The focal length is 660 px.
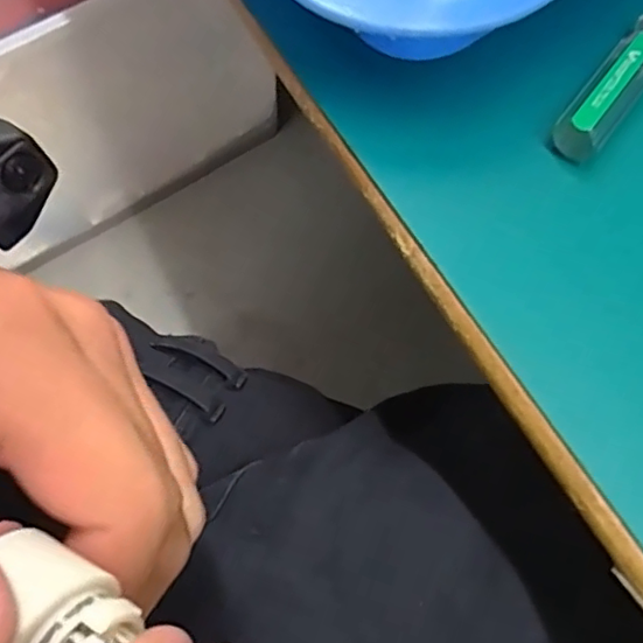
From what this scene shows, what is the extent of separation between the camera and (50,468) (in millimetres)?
117

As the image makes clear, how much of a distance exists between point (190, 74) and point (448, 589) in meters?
1.101

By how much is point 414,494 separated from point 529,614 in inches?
2.09

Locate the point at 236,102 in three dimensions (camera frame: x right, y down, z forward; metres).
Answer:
(-0.147, -0.381, 1.145)

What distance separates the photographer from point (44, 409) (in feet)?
0.383

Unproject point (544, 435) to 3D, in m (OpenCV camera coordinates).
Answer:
(0.055, 0.028, 0.159)

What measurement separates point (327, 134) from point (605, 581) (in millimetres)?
167

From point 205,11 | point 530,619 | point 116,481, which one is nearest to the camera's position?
point 116,481

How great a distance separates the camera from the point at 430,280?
0.180 meters

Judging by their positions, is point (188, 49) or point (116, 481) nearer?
point (116, 481)

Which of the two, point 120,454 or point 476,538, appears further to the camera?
point 476,538

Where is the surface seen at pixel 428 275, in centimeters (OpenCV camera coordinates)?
(3.0, -1.3, 17.9)

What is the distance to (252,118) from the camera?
3.751ft

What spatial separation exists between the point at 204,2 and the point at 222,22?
0.148ft

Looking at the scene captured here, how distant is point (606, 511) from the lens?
150mm

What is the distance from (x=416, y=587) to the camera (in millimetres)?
220

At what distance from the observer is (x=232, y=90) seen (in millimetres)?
1136

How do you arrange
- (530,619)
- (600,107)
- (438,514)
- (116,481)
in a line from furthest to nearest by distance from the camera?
(438,514) → (530,619) → (600,107) → (116,481)

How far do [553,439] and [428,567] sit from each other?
85 mm

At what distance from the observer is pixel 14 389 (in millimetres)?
116

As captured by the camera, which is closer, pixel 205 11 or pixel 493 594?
pixel 493 594

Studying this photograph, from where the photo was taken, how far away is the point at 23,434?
0.115m

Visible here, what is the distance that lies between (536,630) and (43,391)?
0.553ft
